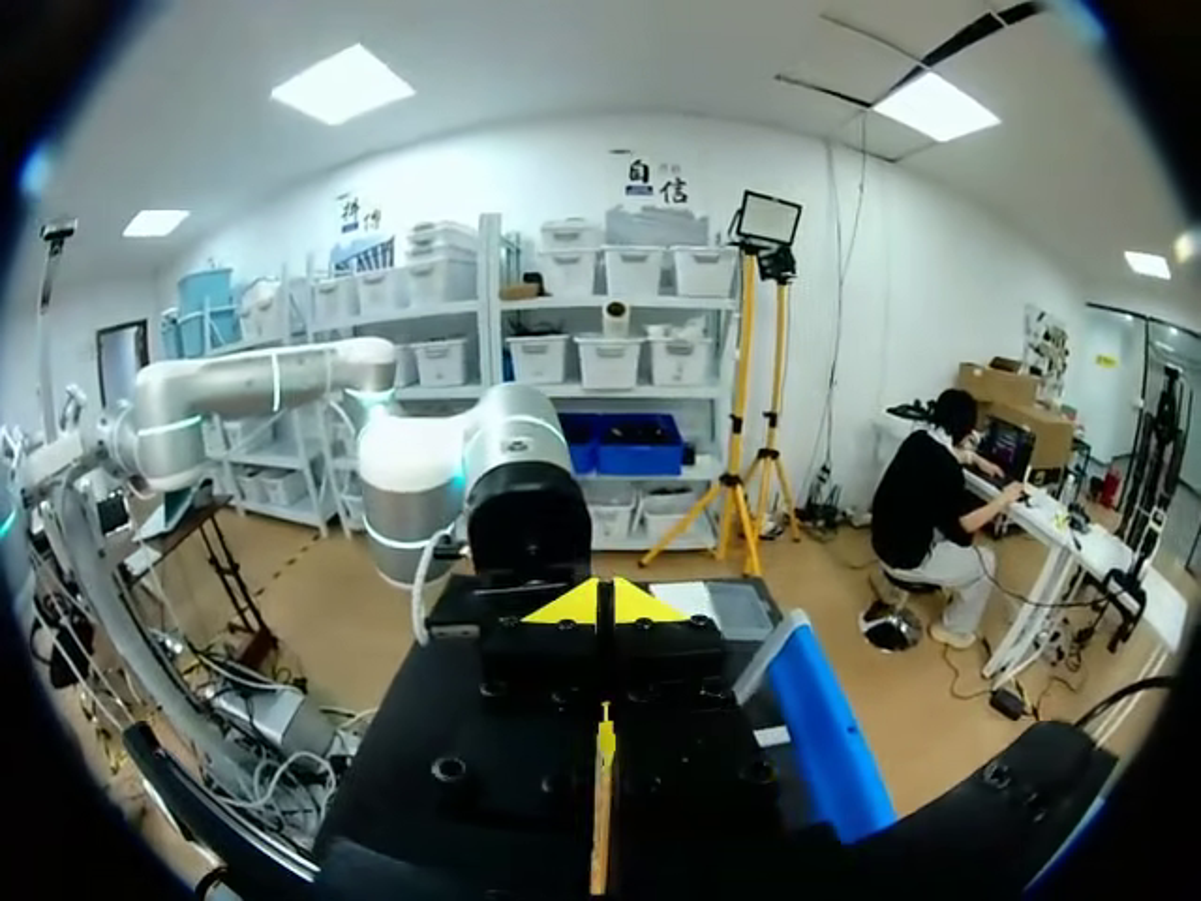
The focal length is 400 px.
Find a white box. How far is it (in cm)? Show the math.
Location: (539, 355)
Edges: (513, 359), (565, 359)
Span in the image = 565 − 513 = 52 px
Real span ≈ 25.2 cm
Distance = focal length × real span ÷ span in the image = 400 × 25.2 ÷ 52 = 193.8 cm
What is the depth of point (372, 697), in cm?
110.7
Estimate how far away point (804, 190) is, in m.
1.918
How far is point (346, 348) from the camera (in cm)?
54.8
